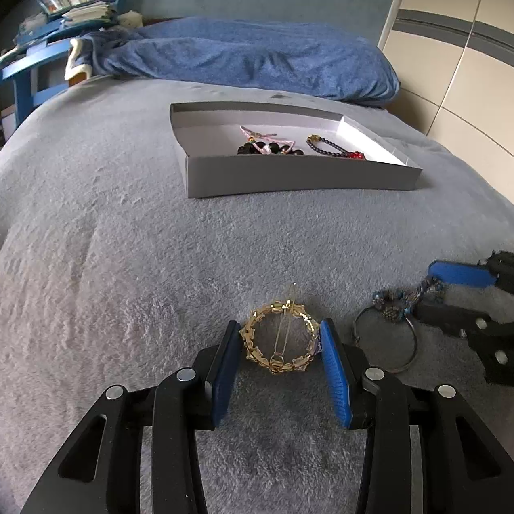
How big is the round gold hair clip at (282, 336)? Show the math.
True size ≈ 3.9 cm
Edges: (261, 306), (305, 369)
Apparent size = √((305 − 261)² + (369 − 306)²) = 77 px
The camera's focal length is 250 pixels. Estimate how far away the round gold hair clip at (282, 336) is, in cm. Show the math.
Depth = focal length × true size ÷ apparent size = 250 × 3.9 ÷ 77 = 12.7 cm
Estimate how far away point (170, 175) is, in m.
0.199
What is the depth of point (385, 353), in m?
0.127
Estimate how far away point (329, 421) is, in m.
0.097
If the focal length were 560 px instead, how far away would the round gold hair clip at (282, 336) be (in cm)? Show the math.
Depth = focal length × true size ÷ apparent size = 560 × 3.9 ÷ 77 = 28.4 cm
